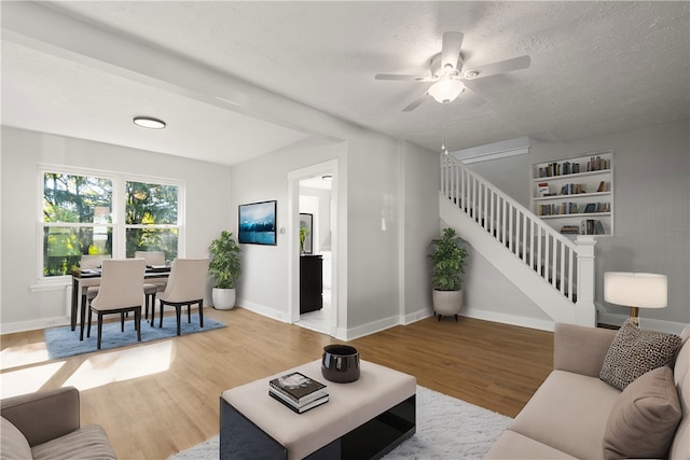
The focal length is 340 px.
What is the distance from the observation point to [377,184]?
4.43 meters

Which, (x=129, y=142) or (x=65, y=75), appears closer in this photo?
(x=65, y=75)

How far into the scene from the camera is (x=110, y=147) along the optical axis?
4.97 meters

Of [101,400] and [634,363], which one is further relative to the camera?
[101,400]

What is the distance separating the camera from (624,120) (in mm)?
3955

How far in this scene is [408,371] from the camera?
3.02 m

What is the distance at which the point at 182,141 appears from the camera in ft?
15.5

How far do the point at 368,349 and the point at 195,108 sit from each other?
10.2 feet

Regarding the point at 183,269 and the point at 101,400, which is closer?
the point at 101,400

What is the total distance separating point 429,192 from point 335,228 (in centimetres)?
189

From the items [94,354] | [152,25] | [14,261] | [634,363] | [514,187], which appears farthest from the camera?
[514,187]

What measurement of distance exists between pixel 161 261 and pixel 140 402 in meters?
3.33

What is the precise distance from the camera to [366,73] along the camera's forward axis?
9.04 feet

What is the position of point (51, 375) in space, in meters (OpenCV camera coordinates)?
(-2.56, 1.27, 2.95)

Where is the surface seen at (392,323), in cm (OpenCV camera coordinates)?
(65, 127, 457)

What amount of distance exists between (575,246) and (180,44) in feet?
15.1

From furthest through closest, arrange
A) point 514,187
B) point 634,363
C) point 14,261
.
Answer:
point 514,187 → point 14,261 → point 634,363

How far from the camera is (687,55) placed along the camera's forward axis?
2516mm

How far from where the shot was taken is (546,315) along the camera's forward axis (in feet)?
14.3

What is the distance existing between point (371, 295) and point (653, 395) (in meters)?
3.29

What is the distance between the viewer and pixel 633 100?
337 centimetres

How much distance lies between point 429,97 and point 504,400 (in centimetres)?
264

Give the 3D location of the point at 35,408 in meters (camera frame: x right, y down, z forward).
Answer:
(-1.20, 0.69, 1.30)
